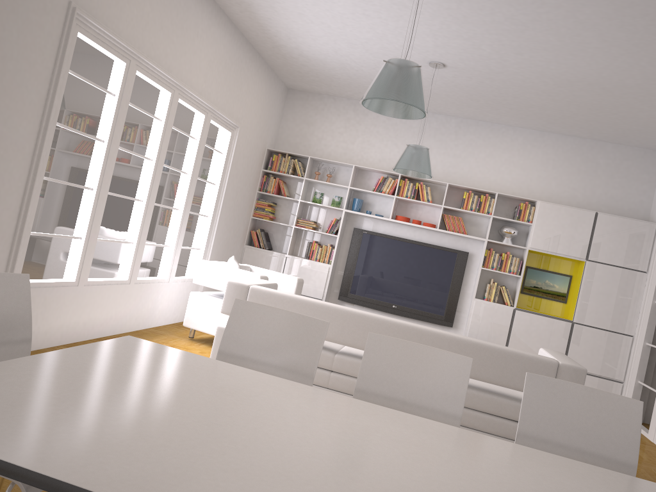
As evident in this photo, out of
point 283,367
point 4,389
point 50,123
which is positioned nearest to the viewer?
point 4,389

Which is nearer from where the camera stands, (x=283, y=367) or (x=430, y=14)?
(x=283, y=367)

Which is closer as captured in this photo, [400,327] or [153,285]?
[400,327]

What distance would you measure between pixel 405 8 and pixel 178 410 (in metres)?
4.45

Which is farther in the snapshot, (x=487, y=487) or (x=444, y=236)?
(x=444, y=236)

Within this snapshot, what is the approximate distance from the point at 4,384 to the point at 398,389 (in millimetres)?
1571

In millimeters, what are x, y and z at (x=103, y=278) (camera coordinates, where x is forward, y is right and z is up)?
(5109, -2020, -398)

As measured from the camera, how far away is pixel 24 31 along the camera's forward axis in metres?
3.59

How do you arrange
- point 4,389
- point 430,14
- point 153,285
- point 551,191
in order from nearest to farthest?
point 4,389 < point 430,14 < point 153,285 < point 551,191

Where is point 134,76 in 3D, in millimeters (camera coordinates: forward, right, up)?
(4831, -1648, 1340)

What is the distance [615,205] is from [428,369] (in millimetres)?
6327

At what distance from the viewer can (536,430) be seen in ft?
7.80

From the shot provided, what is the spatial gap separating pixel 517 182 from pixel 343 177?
8.10 feet

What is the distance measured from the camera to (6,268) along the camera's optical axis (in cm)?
387

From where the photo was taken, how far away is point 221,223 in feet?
24.1

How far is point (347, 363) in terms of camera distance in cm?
410

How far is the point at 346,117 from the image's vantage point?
8545mm

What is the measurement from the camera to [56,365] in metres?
1.76

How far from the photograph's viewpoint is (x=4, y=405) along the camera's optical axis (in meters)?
1.37

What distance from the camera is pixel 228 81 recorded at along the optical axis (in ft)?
21.7

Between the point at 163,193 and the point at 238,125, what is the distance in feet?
5.54

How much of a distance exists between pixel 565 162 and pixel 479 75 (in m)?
2.36

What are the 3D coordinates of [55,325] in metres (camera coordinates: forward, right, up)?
(4.51, -2.17, -0.72)
